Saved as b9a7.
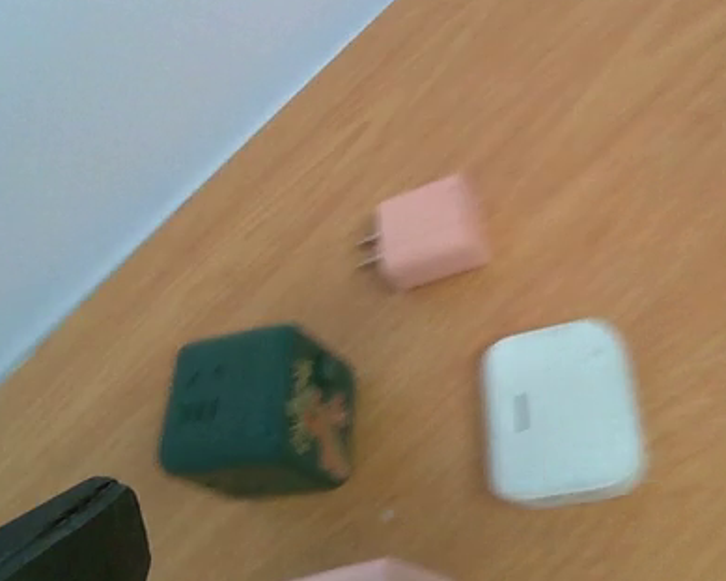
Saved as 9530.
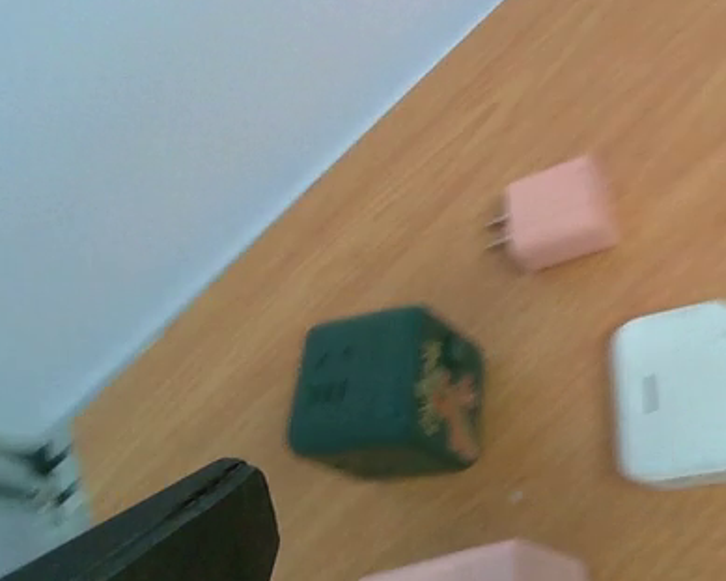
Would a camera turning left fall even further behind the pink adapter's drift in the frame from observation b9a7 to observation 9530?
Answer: yes
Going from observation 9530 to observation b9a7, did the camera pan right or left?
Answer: right
